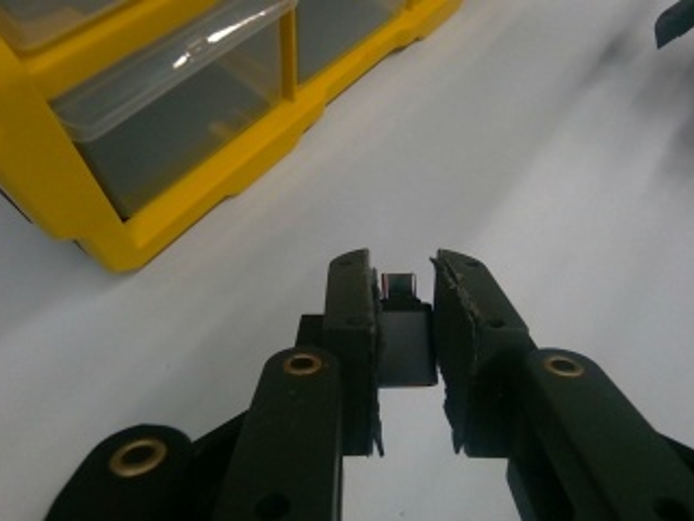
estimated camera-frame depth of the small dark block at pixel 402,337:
9 cm
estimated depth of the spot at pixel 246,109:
25 cm
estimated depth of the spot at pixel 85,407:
21 cm
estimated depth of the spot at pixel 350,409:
8 cm
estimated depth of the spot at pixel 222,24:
19 cm
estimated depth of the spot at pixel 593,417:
6 cm
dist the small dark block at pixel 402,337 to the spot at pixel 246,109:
20 cm
